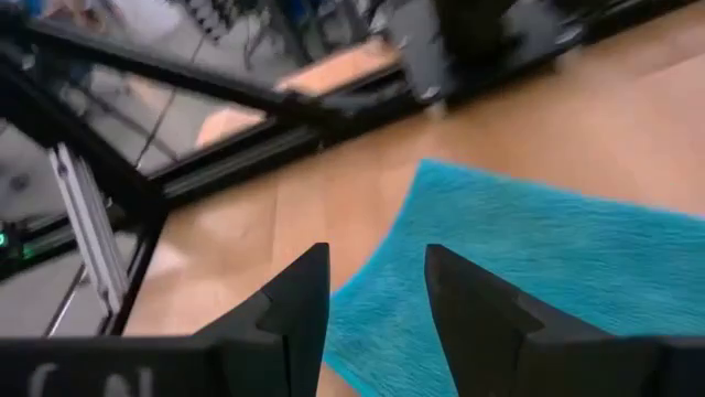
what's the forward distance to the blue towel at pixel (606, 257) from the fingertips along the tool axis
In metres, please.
0.063 m
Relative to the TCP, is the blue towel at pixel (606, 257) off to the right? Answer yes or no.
Yes
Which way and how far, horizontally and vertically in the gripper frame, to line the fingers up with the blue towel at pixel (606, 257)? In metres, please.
0.117 m to the right, 0.036 m down
